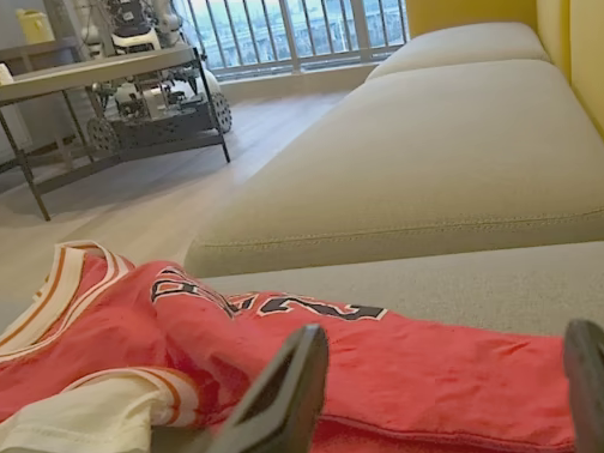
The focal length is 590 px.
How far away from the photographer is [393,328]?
0.310 meters

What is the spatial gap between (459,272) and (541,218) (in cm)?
24.9

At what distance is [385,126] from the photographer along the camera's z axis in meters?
0.999

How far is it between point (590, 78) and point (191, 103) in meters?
2.478

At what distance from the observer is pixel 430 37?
242.4cm

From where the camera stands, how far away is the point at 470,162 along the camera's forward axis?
0.740 meters

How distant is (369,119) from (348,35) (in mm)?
3205

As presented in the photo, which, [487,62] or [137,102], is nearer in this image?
[487,62]

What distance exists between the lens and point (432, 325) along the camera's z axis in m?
0.306

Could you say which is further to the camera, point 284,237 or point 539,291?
point 284,237

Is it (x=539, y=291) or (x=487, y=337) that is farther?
(x=539, y=291)

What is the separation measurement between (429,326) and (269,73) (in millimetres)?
4191

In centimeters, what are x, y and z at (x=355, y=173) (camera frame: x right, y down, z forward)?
(6.9, -6.9, 77.8)

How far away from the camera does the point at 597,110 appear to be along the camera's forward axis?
96.2 centimetres

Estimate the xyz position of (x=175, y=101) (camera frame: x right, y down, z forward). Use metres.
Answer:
(-0.625, -0.634, 3.337)

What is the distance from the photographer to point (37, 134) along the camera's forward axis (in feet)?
10.788

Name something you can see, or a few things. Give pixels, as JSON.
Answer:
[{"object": "table", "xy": [88, 67]}]

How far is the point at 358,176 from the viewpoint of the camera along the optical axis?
75.9cm
